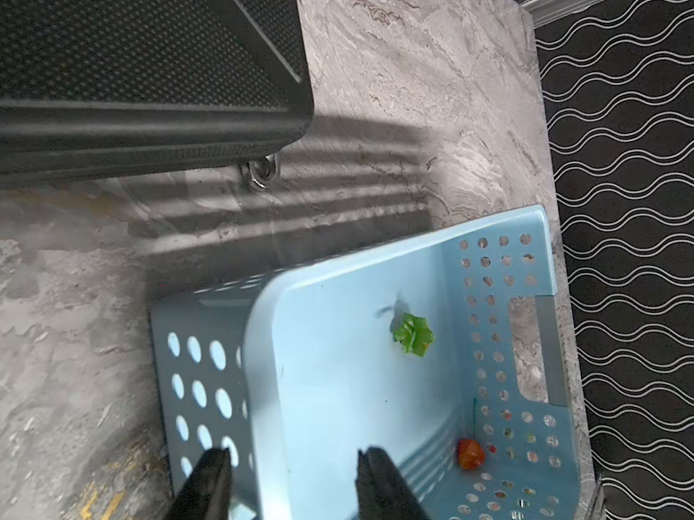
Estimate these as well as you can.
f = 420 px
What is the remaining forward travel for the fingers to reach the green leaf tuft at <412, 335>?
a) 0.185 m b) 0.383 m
a)

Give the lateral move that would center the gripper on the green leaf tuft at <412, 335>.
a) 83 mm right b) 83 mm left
a)

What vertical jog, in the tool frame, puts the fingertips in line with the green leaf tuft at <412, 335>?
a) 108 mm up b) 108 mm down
b)

